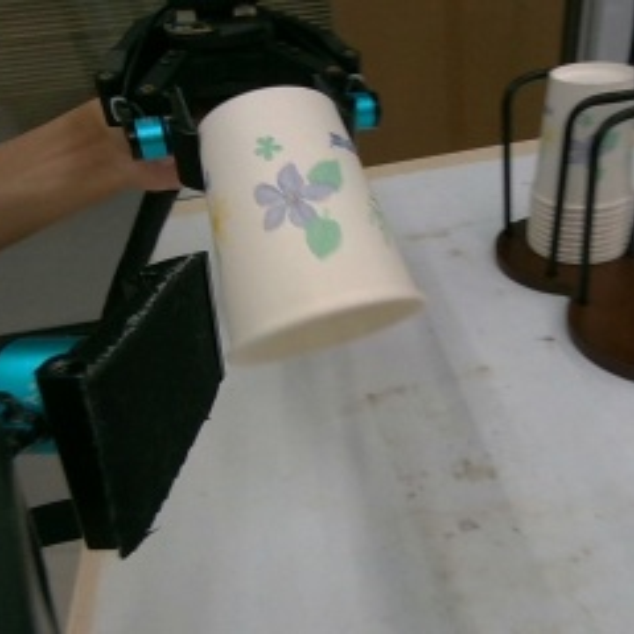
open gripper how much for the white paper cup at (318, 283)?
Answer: Approx. 5 cm.
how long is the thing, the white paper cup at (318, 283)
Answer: Approx. 8 cm.
